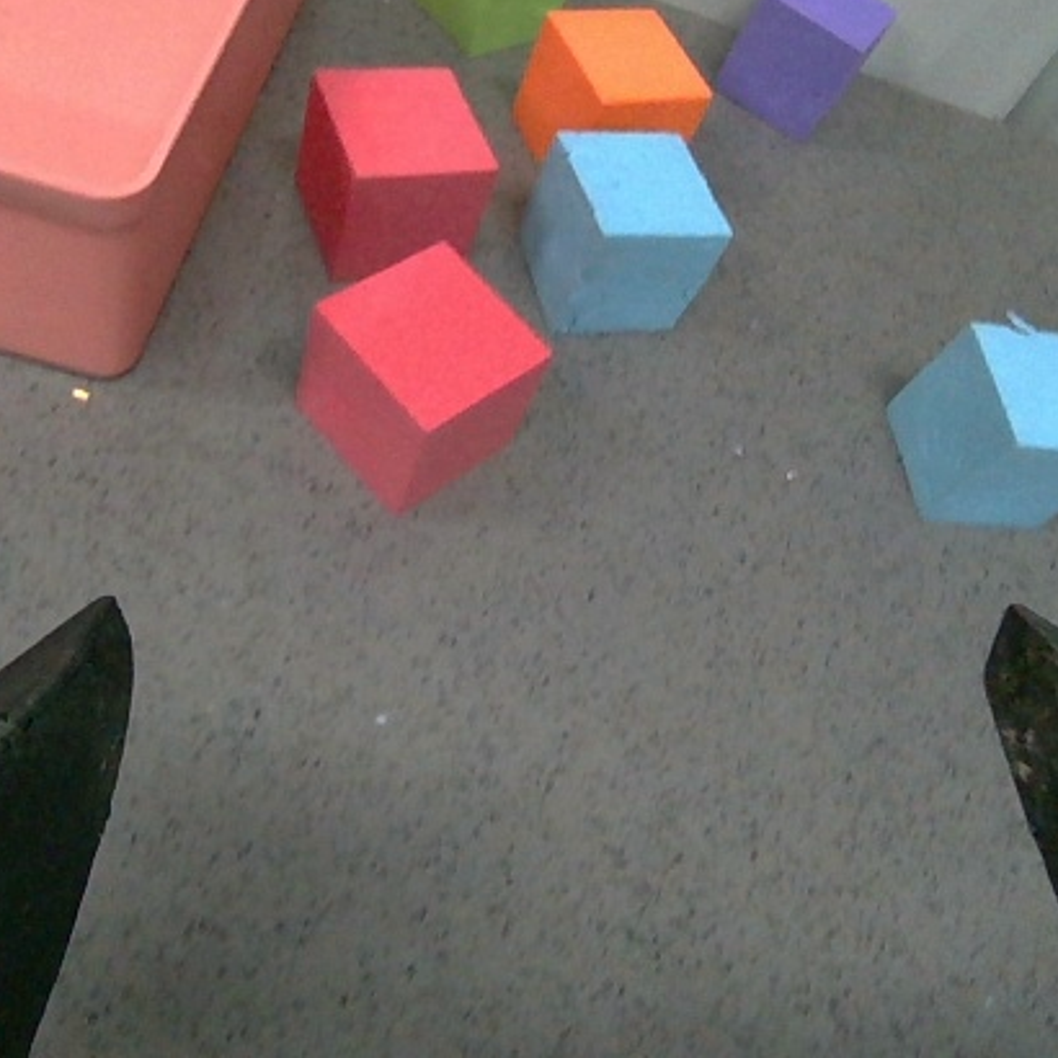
From the camera's view, the pink cube @ (421, 372) is on which side of the purple cube @ (811, 32): right or left? Left
Tapping the purple cube @ (811, 32) on its right side as the camera sees it: will that move the purple cube @ (811, 32) away from the pink cube @ (421, 372)? No
For the pink cube @ (421, 372) and the purple cube @ (811, 32) to be equally far from the camera by moving only the purple cube @ (811, 32), should the purple cube @ (811, 32) go away from the camera or toward the camera? Toward the camera
If the purple cube @ (811, 32) and the pink cube @ (421, 372) were lined up directly in front of the lens without changing how far each is from it, which would be at least partly hidden, the purple cube @ (811, 32) or the pink cube @ (421, 372)? The purple cube
In a top-to-bottom list of what's in the photo, would the pink cube @ (421, 372) be placed ahead of the purple cube @ (811, 32)? No
